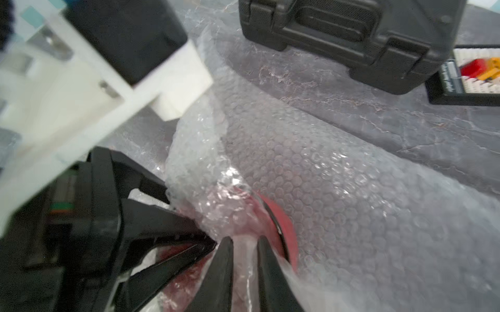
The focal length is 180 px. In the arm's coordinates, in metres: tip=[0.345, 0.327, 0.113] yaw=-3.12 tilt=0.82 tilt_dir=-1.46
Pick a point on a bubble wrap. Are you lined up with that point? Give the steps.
Bubble wrap: at (322, 179)
Spot straight below the gripper: (256, 236)
Offset right in the picture ≈ 0.076 m
Offset up in the picture ≈ 0.057 m
Picture right, in the arm's axes = (cos(yaw), sin(yaw)) = (cos(-3.12), sin(-3.12)) = (-1.000, -0.022)
Picture up, in the arm's axes = (-sin(yaw), cos(yaw)) = (0.022, -1.000)
Move = offset right × picture right + offset up × picture up = 0.076 × (-1.000, -0.022) + 0.057 × (0.022, -1.000) = (-0.075, -0.059) m
Target = tip + move = (0.345, 0.327) + (-0.075, -0.059) = (0.270, 0.268) m
Length of the move = √((-0.075)² + (-0.059)²) = 0.095 m
Lined up (within 0.02 m)? 0.095 ≥ 0.02, so no
